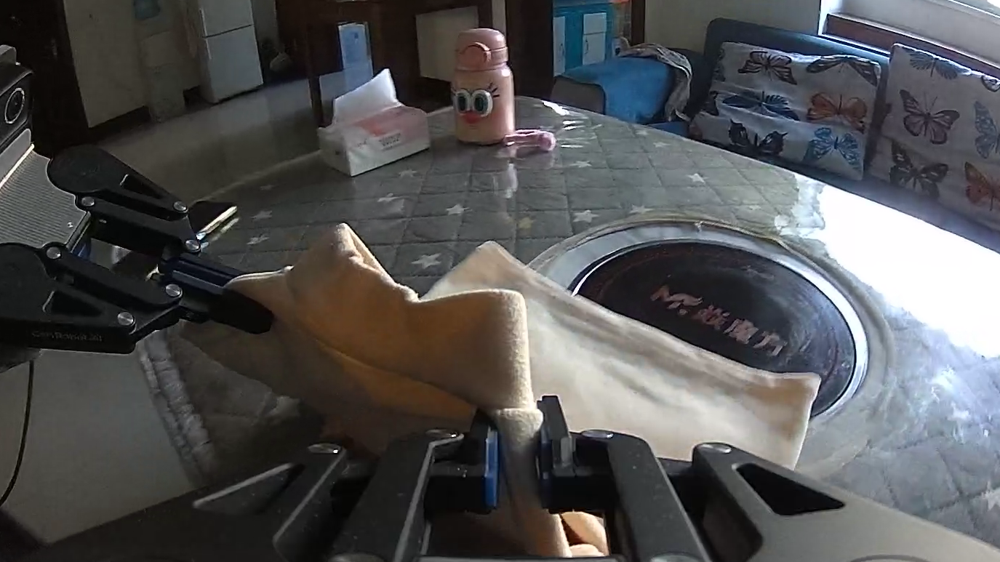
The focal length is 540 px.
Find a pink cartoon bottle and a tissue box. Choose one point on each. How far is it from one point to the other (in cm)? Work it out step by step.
Pink cartoon bottle: at (481, 85), depth ≈ 67.1 cm
Tissue box: at (372, 131), depth ≈ 64.1 cm
Gap in the image plane ≈ 15.0 cm
Depth gap = 67.1 − 64.1 = 3.0 cm
Total distance = √(gap in the image plane² + depth gap²) = √(15.0² + 3.0²) = 15.3 cm
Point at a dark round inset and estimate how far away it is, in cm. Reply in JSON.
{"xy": [732, 302], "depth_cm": 41.8}
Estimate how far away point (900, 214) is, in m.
0.540
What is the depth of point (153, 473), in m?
0.276
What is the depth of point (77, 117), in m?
3.475
